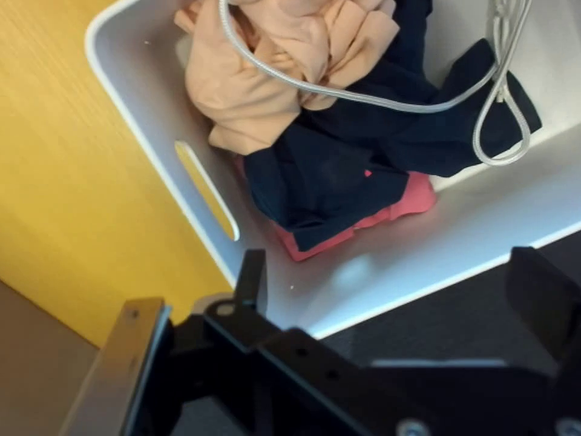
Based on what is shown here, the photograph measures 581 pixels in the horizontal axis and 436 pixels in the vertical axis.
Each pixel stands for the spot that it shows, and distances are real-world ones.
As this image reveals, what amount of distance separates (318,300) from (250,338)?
0.307 meters

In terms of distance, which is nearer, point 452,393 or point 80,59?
point 452,393

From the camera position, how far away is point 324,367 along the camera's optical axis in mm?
86

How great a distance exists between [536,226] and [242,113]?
25.3 cm

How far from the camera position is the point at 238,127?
0.389 meters

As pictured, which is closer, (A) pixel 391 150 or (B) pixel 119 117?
(A) pixel 391 150

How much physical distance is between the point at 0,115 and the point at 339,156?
37.2cm

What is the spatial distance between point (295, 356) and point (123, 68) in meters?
0.302

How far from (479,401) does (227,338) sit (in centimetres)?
5.5

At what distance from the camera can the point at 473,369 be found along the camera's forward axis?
91 millimetres

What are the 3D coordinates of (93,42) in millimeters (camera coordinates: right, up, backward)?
(-129, 115, -297)

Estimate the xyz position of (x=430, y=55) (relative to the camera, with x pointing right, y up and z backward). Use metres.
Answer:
(0.138, 0.160, -0.433)

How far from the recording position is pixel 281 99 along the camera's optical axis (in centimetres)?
37.0

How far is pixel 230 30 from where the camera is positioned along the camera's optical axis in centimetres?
33.4

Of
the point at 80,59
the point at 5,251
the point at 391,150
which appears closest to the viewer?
the point at 391,150

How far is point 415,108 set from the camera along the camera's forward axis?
385 mm

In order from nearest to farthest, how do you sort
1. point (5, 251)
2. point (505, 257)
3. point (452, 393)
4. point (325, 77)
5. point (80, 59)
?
point (452, 393)
point (505, 257)
point (325, 77)
point (80, 59)
point (5, 251)

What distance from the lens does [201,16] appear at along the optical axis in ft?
1.133

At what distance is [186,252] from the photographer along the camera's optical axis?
534 millimetres

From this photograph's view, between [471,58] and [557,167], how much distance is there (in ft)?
0.429

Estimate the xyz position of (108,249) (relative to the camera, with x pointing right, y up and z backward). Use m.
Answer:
(-0.217, -0.037, -0.540)

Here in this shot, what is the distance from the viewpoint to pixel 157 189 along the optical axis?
0.510 metres
